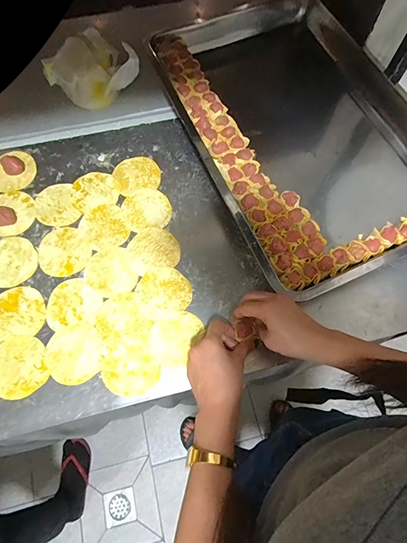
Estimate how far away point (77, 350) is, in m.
0.476
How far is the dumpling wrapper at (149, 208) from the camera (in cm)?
56.8
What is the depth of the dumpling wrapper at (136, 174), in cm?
58.9
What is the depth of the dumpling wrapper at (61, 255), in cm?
53.4
